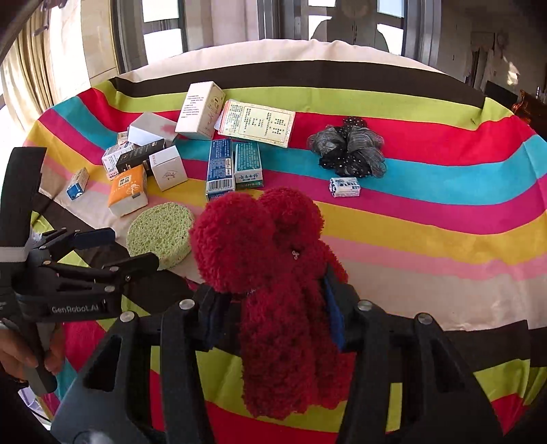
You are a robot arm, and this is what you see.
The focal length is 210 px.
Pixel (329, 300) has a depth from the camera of 8.9 centimetres.
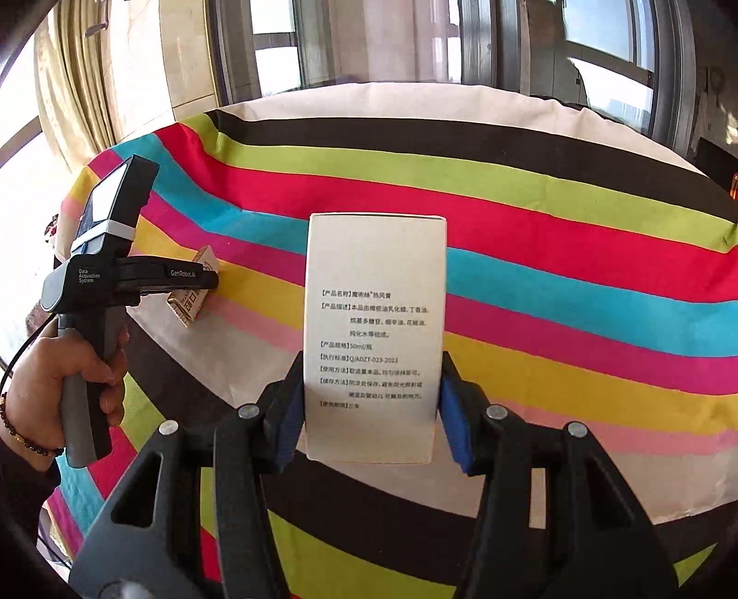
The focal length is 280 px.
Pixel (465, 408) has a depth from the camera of 7.9 centimetres.
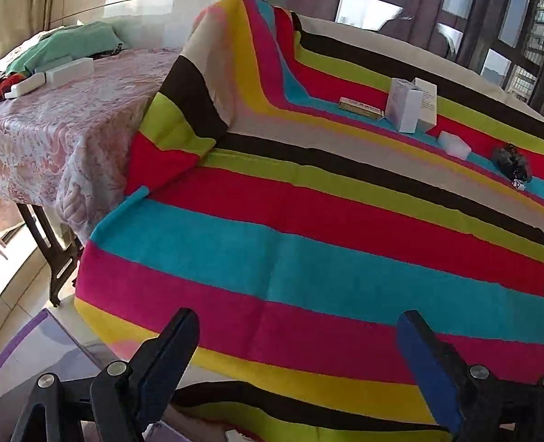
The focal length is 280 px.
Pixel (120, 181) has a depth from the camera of 21.6 centimetres.
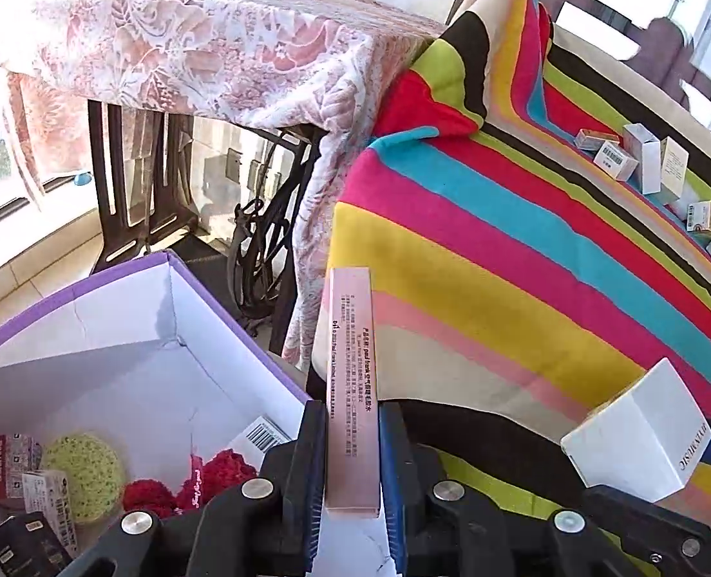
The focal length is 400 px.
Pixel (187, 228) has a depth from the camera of 102.3 centimetres.
